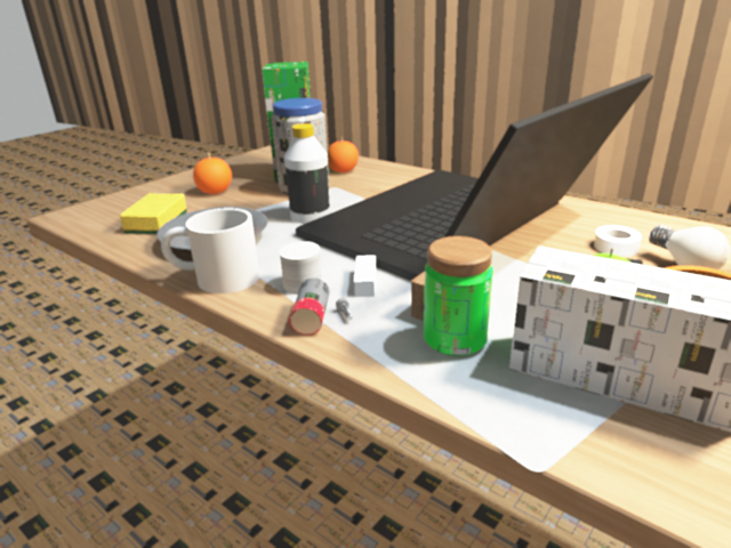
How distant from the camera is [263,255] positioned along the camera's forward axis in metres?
0.725

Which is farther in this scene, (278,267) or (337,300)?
(278,267)

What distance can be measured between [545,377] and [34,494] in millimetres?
1261

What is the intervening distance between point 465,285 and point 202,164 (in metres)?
0.594

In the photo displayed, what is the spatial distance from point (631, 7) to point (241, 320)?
2.543 meters

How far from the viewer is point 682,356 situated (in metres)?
0.415

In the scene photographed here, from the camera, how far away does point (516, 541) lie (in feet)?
3.654

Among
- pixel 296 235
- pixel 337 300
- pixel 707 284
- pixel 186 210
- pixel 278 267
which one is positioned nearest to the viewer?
pixel 707 284

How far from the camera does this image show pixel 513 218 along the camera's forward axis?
0.714 m

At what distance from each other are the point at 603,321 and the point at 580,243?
0.316 metres

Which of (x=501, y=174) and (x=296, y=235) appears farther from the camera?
(x=296, y=235)

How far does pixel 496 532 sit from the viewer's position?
1.134 m

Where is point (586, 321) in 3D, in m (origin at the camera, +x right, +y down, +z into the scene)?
(0.175, 0.038, 0.441)

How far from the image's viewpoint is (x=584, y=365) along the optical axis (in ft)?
1.504

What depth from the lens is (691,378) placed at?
0.418 m

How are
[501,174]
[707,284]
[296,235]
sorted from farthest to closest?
[296,235]
[501,174]
[707,284]

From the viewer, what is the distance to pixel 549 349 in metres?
0.468

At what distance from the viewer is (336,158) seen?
0.994 metres

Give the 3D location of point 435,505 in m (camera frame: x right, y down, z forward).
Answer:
(0.151, 0.499, 1.197)

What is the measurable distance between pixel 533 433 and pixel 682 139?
8.488ft

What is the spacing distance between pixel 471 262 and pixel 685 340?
0.169 meters

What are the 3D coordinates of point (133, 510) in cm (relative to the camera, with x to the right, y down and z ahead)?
(-50.7, 51.6, 121.0)
